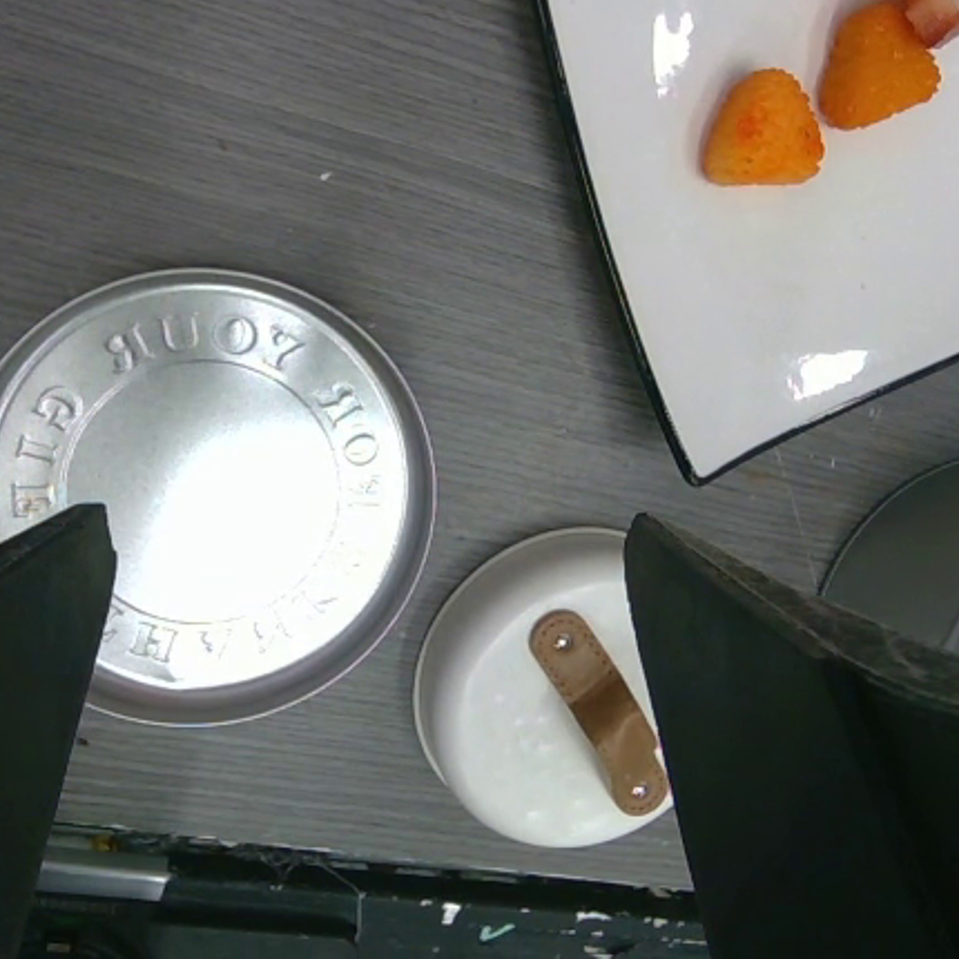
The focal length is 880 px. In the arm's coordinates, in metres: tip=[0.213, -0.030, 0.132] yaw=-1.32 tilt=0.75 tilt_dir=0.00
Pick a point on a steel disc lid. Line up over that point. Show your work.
Steel disc lid: pixel (248, 436)
Spot straight below the gripper: (283, 419)
Error right in the image ≈ -0.010 m
Error up in the image ≈ -0.005 m
Image right, in the arm's axes = (cos(yaw), sin(yaw)) = (cos(-1.32), sin(-1.32)) = (0.248, -0.969)
Image up, in the arm's axes = (-sin(yaw), cos(yaw)) = (0.969, 0.248)
Move = error right × image right + error up × image up = -0.010 × (0.248, -0.969) + (-0.005) × (0.969, 0.248) = (-0.007, 0.008) m
Target = tip + move = (0.213, -0.030) + (-0.007, 0.008) = (0.206, -0.022) m
Distance to move = √((-0.007)² + 0.008²) = 0.011 m
Lined up before the move (within 0.02 m)? 0.011 < 0.02, so yes
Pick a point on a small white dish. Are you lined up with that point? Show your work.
Small white dish: pixel (500, 737)
Spot straight below the gripper: (283, 419)
Error right in the image ≈ 0.065 m
Error up in the image ≈ -0.099 m
Image right, in the arm's axes = (cos(yaw), sin(yaw)) = (cos(-1.32), sin(-1.32)) = (0.248, -0.969)
Image up, in the arm's axes = (-sin(yaw), cos(yaw)) = (0.969, 0.248)
Move = error right × image right + error up × image up = 0.065 × (0.248, -0.969) + (-0.099) × (0.969, 0.248) = (-0.080, -0.088) m
Target = tip + move = (0.213, -0.030) + (-0.080, -0.088) = (0.133, -0.118) m
Distance to move = √((-0.080)² + (-0.088)²) = 0.119 m
Lined up (within 0.02 m)? 0.119 ≥ 0.02, so no
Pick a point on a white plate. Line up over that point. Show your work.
White plate: pixel (777, 306)
Spot straight below the gripper: (283, 419)
Error right in the image ≈ 0.155 m
Error up in the image ≈ 0.035 m
Image right, in the arm's axes = (cos(yaw), sin(yaw)) = (cos(-1.32), sin(-1.32)) = (0.248, -0.969)
Image up, in the arm's axes = (-sin(yaw), cos(yaw)) = (0.969, 0.248)
Move = error right × image right + error up × image up = 0.155 × (0.248, -0.969) + 0.035 × (0.969, 0.248) = (0.072, -0.142) m
Target = tip + move = (0.213, -0.030) + (0.072, -0.142) = (0.285, -0.172) m
Distance to move = √(0.072² + (-0.142)²) = 0.159 m
Lined up before the move (within 0.02 m)? 0.159 ≥ 0.02, so no
